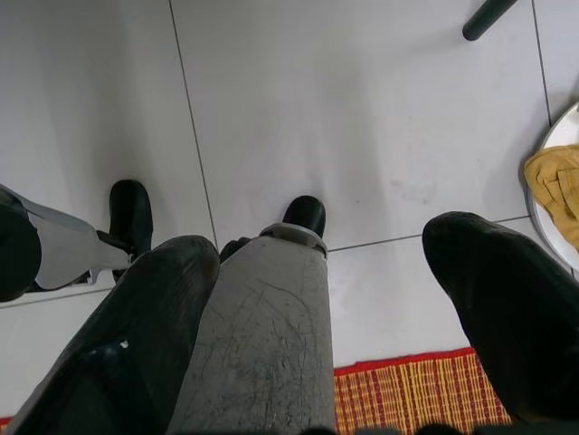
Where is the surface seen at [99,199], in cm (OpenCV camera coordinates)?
(-32.3, -1.5, 62.1)

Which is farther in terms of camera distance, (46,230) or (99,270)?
(99,270)

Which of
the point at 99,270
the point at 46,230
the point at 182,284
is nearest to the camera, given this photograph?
the point at 182,284

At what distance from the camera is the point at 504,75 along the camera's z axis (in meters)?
0.575

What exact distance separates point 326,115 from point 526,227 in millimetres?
361

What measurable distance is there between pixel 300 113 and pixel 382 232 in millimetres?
233

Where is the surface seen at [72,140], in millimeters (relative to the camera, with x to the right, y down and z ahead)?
(-366, -114, 620)

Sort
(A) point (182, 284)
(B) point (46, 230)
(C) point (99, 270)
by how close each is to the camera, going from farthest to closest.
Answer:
1. (C) point (99, 270)
2. (B) point (46, 230)
3. (A) point (182, 284)

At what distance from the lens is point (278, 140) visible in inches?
23.73

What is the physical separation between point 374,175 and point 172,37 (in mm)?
399

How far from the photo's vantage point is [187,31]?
60.2 centimetres

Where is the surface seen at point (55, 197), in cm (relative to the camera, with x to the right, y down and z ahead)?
(-39.8, -2.0, 62.3)

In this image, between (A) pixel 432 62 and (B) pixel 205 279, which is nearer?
(B) pixel 205 279

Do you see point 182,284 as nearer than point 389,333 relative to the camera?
Yes

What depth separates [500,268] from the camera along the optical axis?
0.234ft

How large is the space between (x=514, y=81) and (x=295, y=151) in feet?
1.173

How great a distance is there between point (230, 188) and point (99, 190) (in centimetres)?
22.2

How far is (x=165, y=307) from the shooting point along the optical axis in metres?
0.069

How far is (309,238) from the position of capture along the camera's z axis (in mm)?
428

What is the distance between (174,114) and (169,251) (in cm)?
57.7

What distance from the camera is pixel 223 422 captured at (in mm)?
92

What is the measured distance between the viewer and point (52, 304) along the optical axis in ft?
2.151

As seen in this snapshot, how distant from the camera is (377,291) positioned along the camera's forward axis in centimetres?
60.2
